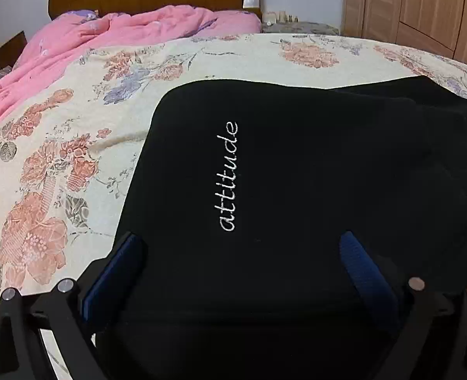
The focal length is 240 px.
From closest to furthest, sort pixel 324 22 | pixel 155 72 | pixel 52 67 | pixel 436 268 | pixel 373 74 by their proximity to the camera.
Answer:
pixel 436 268, pixel 373 74, pixel 155 72, pixel 52 67, pixel 324 22

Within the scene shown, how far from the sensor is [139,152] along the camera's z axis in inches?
7.97

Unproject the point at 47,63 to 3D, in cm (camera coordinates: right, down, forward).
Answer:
(-81.8, -51.6, 69.5)

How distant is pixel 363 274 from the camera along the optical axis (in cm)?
8.4

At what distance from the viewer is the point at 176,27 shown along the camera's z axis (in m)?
0.846

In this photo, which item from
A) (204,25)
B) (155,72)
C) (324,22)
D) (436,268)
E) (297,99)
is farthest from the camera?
(324,22)

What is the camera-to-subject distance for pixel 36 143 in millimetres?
235

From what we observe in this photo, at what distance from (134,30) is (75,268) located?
1.100 metres

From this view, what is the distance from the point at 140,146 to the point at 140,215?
0.108 m

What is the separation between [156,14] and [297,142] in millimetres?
1401

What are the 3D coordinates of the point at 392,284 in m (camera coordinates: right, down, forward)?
(0.056, 0.035, 0.067)

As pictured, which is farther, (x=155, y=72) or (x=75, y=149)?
(x=155, y=72)

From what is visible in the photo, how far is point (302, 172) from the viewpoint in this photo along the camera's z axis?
0.130m

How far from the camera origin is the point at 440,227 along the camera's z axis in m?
0.093

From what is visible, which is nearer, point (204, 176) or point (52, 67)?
point (204, 176)

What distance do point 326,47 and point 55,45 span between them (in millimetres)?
1263

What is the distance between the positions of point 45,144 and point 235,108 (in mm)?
255

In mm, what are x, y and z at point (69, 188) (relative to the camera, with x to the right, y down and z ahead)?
(-149, 2, 181)

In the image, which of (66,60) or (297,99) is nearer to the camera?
(297,99)

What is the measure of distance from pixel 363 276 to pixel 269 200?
0.062 m

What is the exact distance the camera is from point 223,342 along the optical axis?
0.288ft

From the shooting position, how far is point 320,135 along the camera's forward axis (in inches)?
5.38

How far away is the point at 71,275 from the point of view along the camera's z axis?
13.2 centimetres
